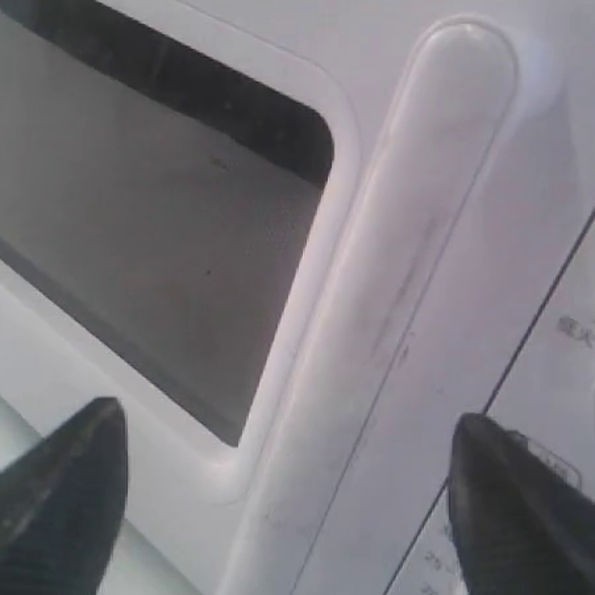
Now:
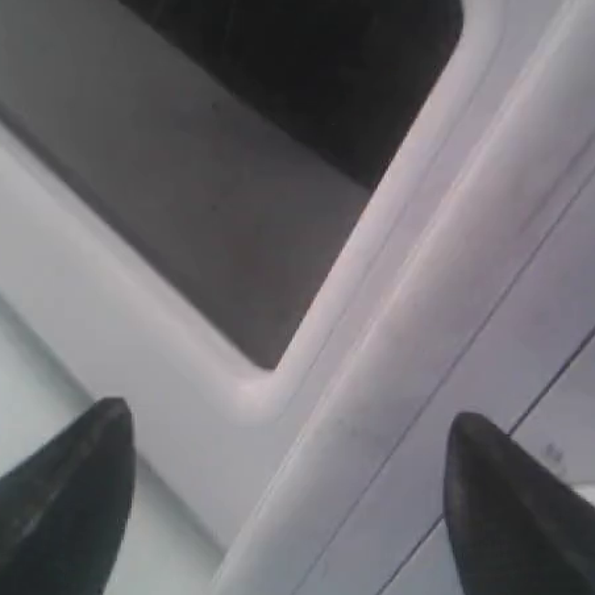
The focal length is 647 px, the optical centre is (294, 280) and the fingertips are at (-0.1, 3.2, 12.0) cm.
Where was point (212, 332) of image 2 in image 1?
[181, 410]
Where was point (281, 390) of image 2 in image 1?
[241, 470]
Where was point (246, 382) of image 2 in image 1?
[213, 461]
